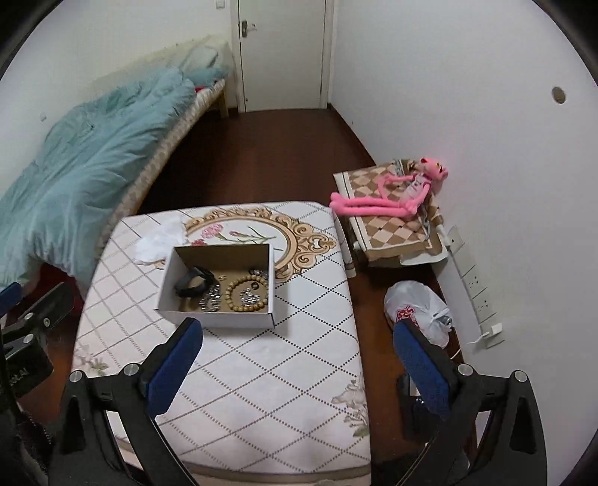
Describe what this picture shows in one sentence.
A gripper with blue pads is open over a table with a patterned white cloth and an open box of bracelets, in a room with a bed, a pink plush toy and a white door.

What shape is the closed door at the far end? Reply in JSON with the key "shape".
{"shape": "rectangular"}

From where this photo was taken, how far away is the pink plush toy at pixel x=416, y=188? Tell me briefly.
Estimated at 74.0 centimeters.

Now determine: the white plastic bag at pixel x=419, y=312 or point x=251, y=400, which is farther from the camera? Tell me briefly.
The white plastic bag at pixel x=419, y=312, by depth.

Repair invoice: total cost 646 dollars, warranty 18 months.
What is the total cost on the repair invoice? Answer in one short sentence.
The total cost is 646 dollars.

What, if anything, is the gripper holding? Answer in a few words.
Nothing, it is empty.

